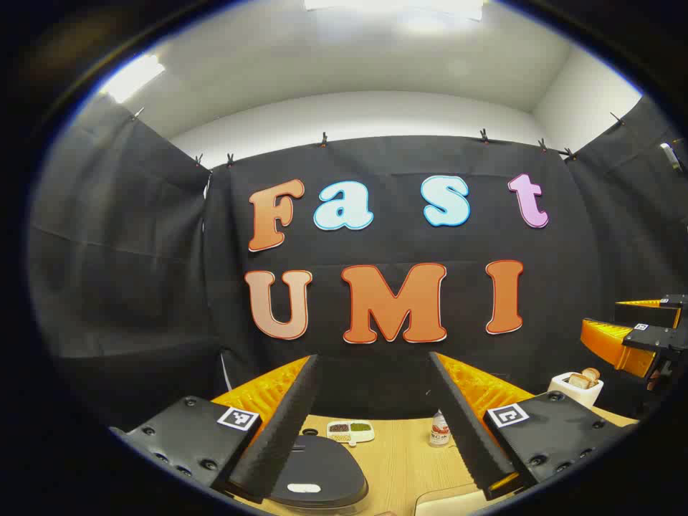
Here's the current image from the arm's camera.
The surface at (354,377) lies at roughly 74.6 cm from the camera.
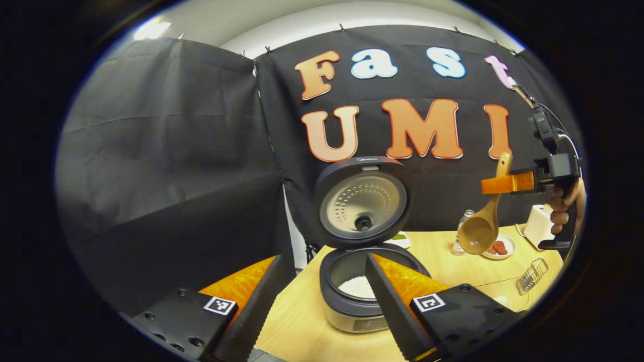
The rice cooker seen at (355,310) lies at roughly 22.3 cm from the camera.
